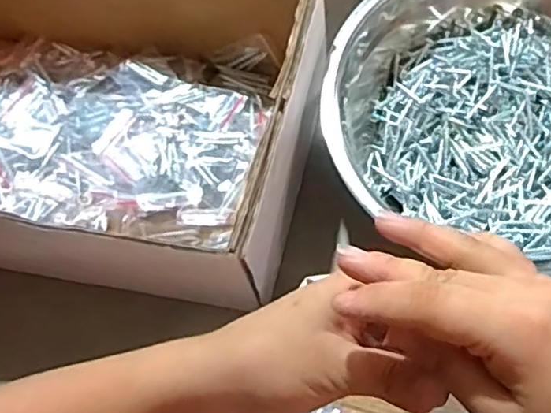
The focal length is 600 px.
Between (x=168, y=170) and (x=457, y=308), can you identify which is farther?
(x=168, y=170)

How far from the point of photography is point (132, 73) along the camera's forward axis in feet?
1.51

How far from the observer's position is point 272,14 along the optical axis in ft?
1.35

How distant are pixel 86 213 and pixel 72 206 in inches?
0.57

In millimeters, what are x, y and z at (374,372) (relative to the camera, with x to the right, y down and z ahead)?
(45, 75, 263)

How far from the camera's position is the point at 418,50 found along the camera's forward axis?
461 millimetres

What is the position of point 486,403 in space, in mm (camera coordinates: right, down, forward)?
(84, 78, 223)

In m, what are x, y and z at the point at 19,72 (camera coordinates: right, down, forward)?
(-0.184, -0.096, 0.499)

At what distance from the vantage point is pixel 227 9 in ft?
1.41

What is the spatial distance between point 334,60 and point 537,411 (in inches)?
10.69

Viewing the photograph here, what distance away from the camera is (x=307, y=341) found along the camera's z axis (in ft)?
0.88

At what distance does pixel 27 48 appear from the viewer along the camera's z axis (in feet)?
1.65

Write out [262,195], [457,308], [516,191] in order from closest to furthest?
[457,308] < [262,195] < [516,191]

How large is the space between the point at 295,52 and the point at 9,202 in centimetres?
22.6

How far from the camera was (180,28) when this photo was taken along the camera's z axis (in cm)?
46.2

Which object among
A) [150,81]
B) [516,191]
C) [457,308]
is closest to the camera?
[457,308]

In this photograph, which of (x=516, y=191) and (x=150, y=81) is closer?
(x=516, y=191)

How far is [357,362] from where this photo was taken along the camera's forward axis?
266mm

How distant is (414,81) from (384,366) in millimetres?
250

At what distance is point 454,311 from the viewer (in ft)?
0.71

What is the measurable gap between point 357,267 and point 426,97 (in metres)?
0.22

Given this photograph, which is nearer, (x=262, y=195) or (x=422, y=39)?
(x=262, y=195)
